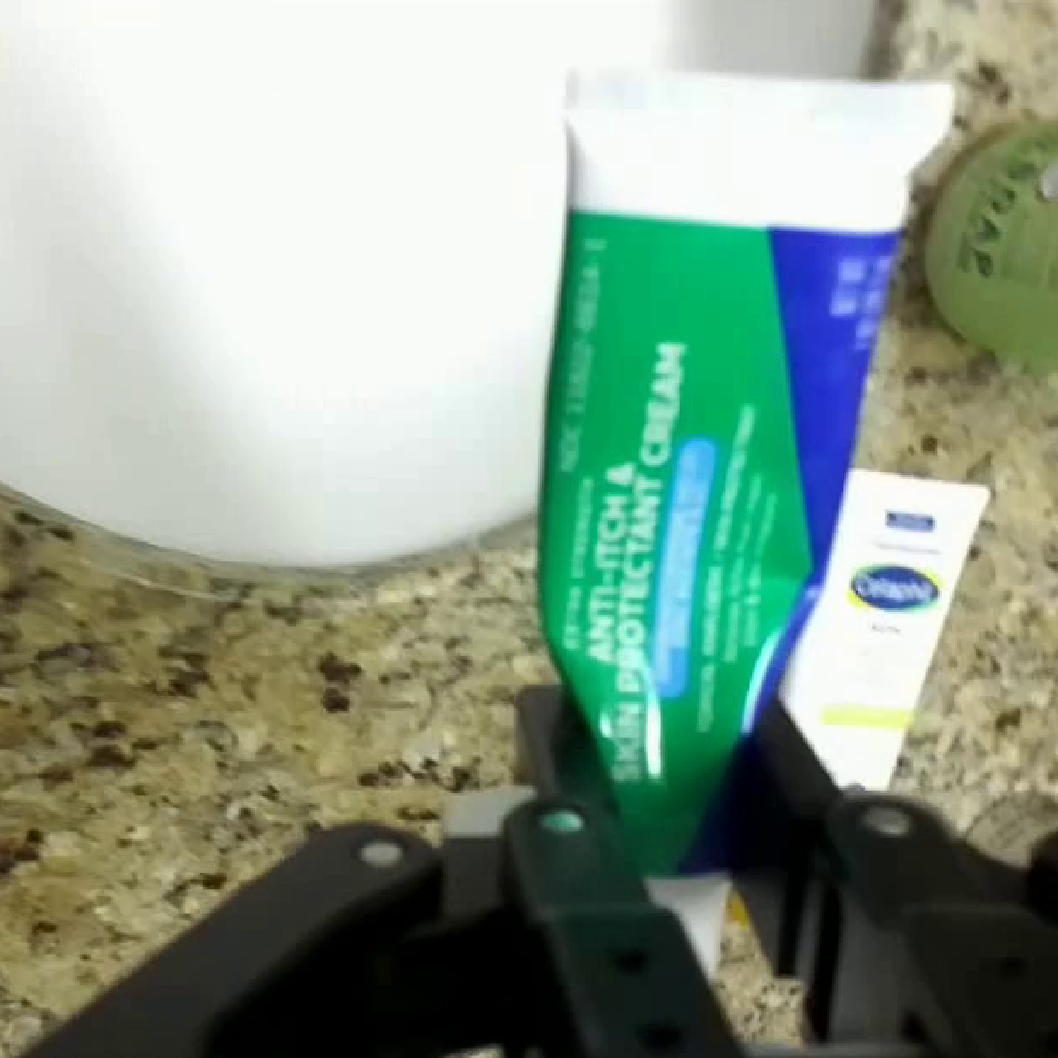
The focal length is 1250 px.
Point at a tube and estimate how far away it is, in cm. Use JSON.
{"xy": [740, 173], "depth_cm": 12.5}
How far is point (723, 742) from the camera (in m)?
0.148
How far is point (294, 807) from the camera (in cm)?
40.3
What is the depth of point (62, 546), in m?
0.355
